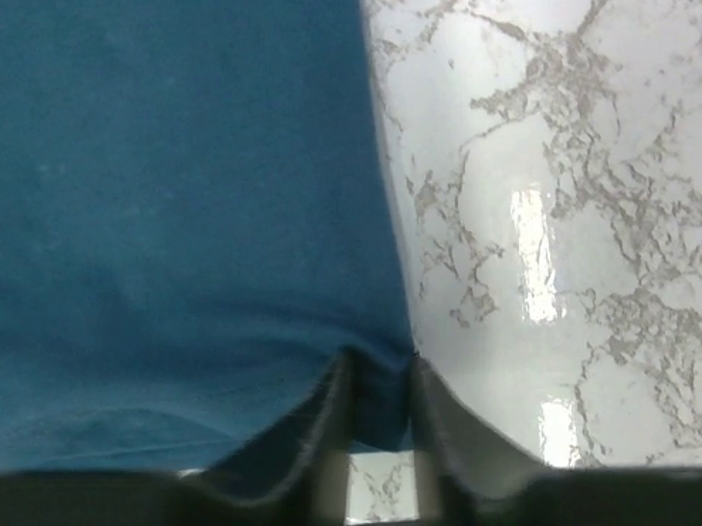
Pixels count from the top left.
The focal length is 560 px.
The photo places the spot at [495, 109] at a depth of 14.0 cm.
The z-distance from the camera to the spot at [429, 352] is 15.1 cm.
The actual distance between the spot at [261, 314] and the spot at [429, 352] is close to 4.6 cm.
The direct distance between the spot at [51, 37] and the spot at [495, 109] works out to 11.5 cm.
